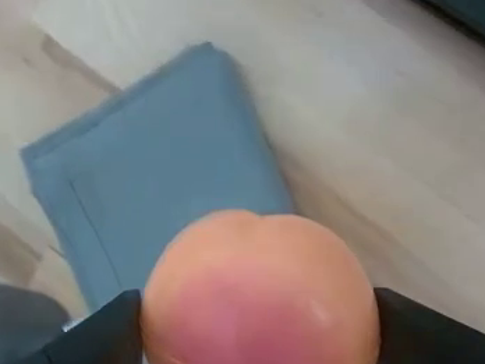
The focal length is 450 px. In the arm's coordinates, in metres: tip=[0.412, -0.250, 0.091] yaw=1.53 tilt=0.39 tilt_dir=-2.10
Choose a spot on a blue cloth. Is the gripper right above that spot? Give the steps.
Blue cloth: pixel (170, 184)
Going straight down, the gripper lands at: (257, 304)
Offset right in the picture ≈ -0.061 m
Offset up in the picture ≈ 0.021 m
Picture right, in the arm's axes = (cos(yaw), sin(yaw)) = (cos(1.53), sin(1.53)) = (0.041, 0.999)
Picture up, in the arm's axes = (-sin(yaw), cos(yaw)) = (-0.999, 0.041)
Move = offset right × picture right + offset up × picture up = -0.061 × (0.041, 0.999) + 0.021 × (-0.999, 0.041) = (-0.023, -0.060) m
New position = tip + move = (0.412, -0.250) + (-0.023, -0.060) = (0.389, -0.310) m
Distance to move = √((-0.023)² + (-0.060)²) = 0.064 m
Lined up (within 0.02 m)? 0.064 ≥ 0.02, so no
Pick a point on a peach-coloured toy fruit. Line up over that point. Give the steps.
Peach-coloured toy fruit: pixel (262, 340)
Going straight down, the gripper lands at: (257, 304)
Offset right in the picture ≈ 0.008 m
Offset up in the picture ≈ 0.002 m
Picture right, in the arm's axes = (cos(yaw), sin(yaw)) = (cos(1.53), sin(1.53)) = (0.041, 0.999)
Picture up, in the arm's axes = (-sin(yaw), cos(yaw)) = (-0.999, 0.041)
Move = offset right × picture right + offset up × picture up = 0.008 × (0.041, 0.999) + 0.002 × (-0.999, 0.041) = (-0.002, 0.008) m
New position = tip + move = (0.412, -0.250) + (-0.002, 0.008) = (0.410, -0.242) m
Distance to move = √((-0.002)² + 0.008²) = 0.008 m
Lined up to begin with (within 0.02 m)? 0.008 < 0.02, so yes
